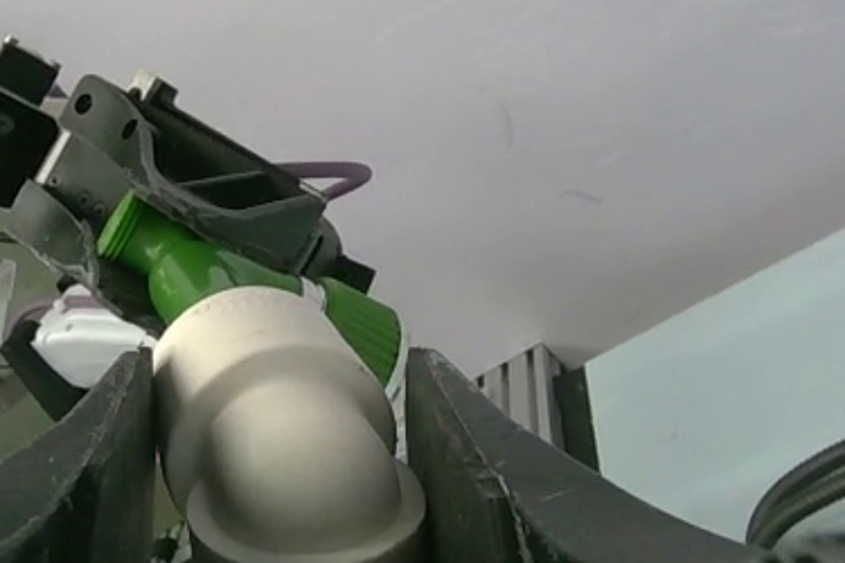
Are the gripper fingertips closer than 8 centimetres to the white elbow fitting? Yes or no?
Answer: Yes.
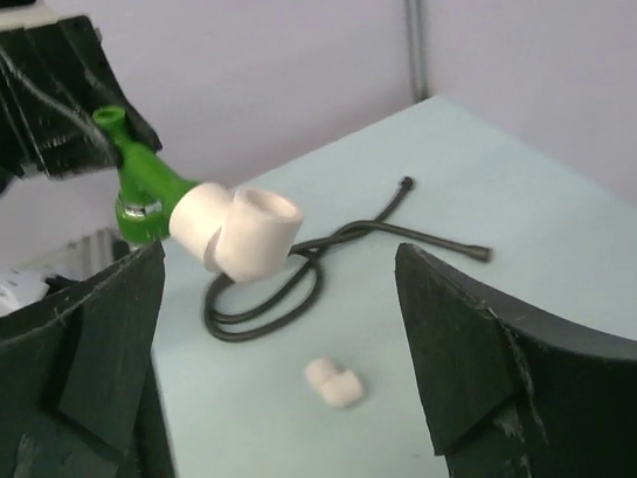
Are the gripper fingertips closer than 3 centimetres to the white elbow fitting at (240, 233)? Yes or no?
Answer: No.
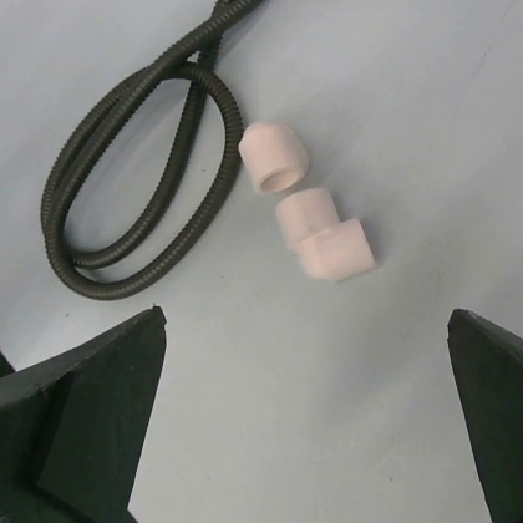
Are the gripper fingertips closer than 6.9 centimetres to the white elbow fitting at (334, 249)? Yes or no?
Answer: No.
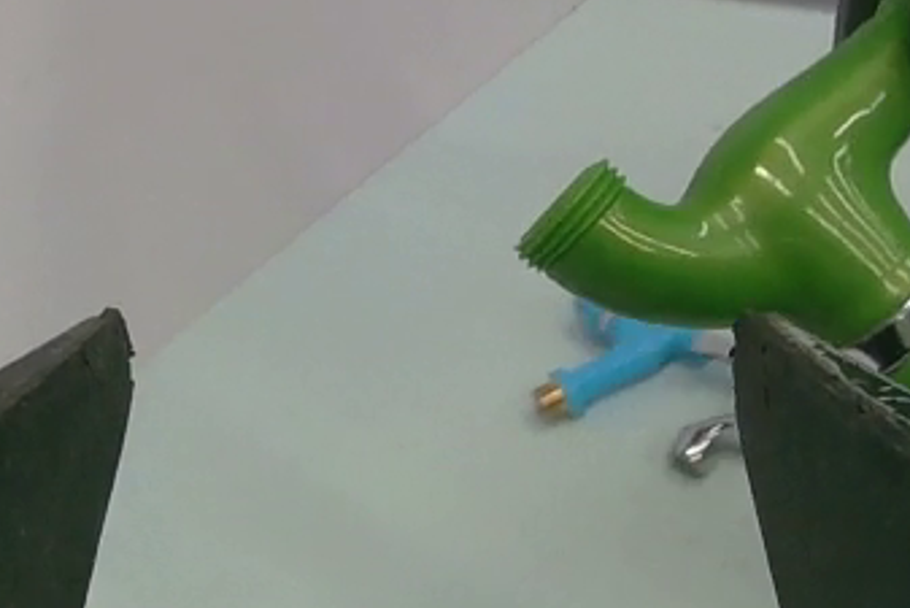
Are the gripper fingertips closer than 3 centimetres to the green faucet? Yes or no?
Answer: No.
